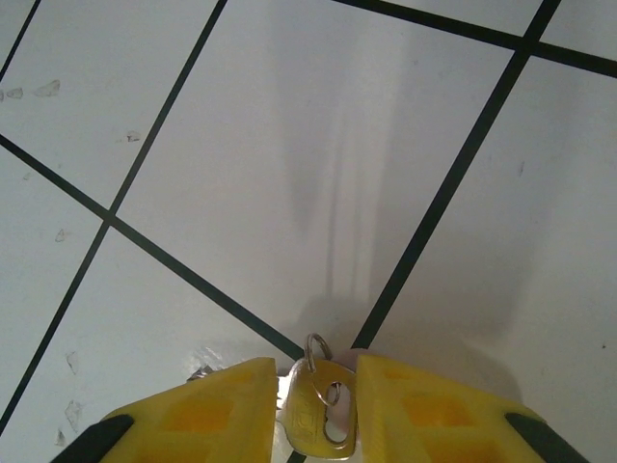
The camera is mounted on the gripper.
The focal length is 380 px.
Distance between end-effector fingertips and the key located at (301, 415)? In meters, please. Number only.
0.012

